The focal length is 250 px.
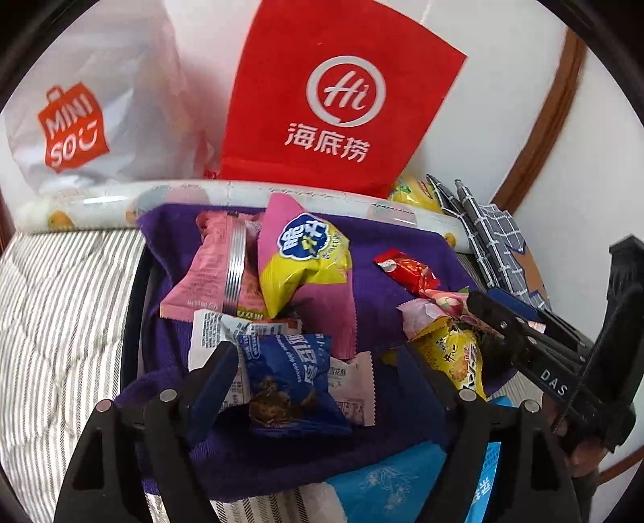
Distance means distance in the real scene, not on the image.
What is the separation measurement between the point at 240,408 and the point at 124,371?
6.6 cm

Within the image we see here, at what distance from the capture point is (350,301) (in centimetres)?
17.1

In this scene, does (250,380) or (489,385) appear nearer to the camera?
(250,380)

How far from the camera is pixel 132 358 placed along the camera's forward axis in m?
0.103

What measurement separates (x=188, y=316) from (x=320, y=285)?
8.7cm

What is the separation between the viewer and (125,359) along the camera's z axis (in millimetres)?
97

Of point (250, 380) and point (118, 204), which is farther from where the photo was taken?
point (118, 204)

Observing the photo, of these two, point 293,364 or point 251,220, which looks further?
point 251,220

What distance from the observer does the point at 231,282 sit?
141 mm

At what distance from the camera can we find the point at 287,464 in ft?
0.371

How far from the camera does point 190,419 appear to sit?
0.061 m

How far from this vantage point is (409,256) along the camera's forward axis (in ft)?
0.841

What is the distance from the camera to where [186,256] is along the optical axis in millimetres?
180

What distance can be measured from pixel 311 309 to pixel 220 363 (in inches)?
2.97

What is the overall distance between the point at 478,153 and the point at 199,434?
2.035 feet

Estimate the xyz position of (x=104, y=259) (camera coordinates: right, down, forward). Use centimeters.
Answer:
(-19.0, -1.8, 16.0)

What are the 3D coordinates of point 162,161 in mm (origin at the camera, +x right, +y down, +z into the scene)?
(-155, -117, 190)

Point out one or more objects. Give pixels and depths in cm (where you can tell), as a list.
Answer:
- striped bed (60,302)
- long pink packet (209,266): 13.7 cm
- white plastic bag (93,105)
- dark blue cookie packet (290,386): 11.4 cm
